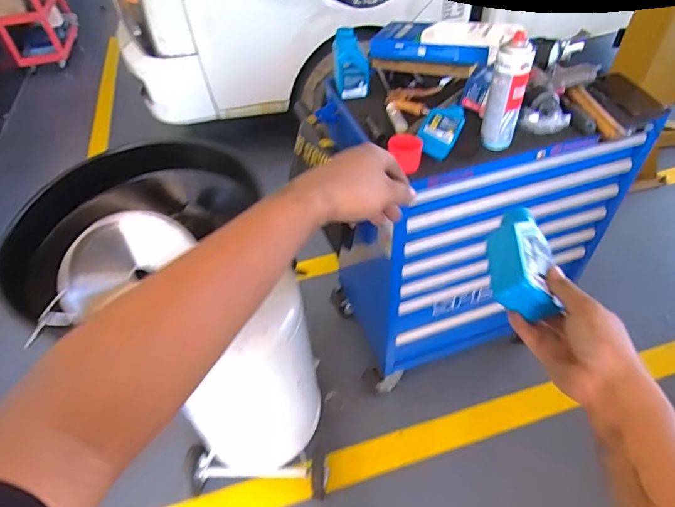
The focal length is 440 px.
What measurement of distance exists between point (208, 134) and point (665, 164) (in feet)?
7.766

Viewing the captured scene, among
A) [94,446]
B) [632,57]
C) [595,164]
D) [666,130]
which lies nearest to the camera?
[94,446]

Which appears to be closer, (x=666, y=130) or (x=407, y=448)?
(x=407, y=448)

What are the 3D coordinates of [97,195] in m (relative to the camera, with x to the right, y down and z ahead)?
(-0.434, -0.105, 0.795)

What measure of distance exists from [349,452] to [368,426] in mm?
104

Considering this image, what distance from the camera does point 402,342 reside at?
4.227ft

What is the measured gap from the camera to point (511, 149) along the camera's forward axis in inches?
36.12

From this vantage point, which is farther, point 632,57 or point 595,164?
point 632,57

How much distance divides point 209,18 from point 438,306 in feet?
4.616

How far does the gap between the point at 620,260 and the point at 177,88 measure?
199.0 centimetres

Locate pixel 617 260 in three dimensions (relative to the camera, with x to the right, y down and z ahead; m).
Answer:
(1.159, 0.027, 1.819)

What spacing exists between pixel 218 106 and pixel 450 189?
1.435 metres

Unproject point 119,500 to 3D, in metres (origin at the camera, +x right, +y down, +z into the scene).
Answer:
(-0.600, 0.680, 1.210)

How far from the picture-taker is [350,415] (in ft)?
4.885

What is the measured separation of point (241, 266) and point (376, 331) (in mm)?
1254

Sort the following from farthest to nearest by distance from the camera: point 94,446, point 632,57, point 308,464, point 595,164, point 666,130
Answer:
point 666,130 > point 632,57 > point 308,464 > point 595,164 > point 94,446

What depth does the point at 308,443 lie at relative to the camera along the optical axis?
131.4 cm

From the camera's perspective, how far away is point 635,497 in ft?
1.086

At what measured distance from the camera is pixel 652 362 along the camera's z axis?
1.759m

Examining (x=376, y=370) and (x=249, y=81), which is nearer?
(x=376, y=370)

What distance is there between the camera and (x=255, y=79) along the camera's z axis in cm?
196.9

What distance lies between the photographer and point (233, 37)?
5.932 ft

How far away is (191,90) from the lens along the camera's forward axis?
189.2 centimetres
